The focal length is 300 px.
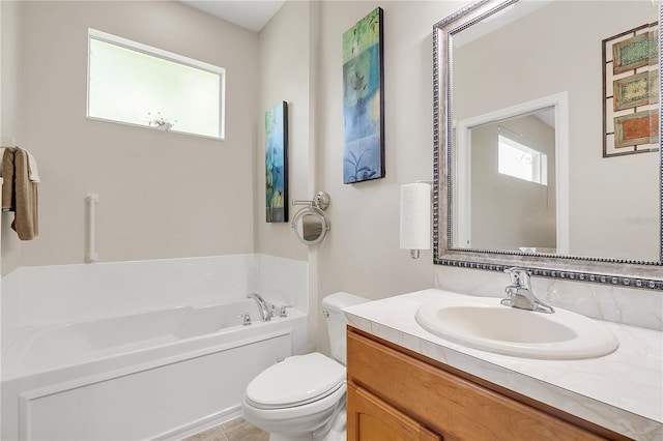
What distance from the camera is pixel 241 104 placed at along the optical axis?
2.86 m

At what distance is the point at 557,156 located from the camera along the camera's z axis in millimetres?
996

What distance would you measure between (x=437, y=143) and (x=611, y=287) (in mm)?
785

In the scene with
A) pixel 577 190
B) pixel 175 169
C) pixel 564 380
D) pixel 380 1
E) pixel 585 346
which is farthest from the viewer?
pixel 175 169

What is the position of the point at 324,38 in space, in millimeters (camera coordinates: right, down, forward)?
(-48, -1309, 2135)

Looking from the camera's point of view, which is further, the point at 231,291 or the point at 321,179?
the point at 231,291

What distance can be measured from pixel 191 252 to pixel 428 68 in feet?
7.52

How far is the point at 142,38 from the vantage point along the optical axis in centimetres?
237

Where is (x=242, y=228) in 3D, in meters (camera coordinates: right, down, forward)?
(-0.86, 0.08, 2.88)

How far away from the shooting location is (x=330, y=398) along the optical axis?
1.40 meters

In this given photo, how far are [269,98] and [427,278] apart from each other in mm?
2192

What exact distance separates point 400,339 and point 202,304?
2.17 meters

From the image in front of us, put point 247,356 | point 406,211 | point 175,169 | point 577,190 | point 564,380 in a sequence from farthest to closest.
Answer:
point 175,169
point 247,356
point 406,211
point 577,190
point 564,380

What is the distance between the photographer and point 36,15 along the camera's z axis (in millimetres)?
1971

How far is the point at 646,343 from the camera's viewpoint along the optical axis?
71 cm

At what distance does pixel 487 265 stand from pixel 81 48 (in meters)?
2.97

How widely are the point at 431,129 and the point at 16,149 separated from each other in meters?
2.04

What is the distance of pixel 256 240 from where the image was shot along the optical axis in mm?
2943

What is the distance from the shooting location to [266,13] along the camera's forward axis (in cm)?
263

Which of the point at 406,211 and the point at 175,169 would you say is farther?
the point at 175,169

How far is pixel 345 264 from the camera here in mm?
1918

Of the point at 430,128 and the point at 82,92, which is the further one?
the point at 82,92

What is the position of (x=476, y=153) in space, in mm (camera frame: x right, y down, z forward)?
(612, -283, 1256)
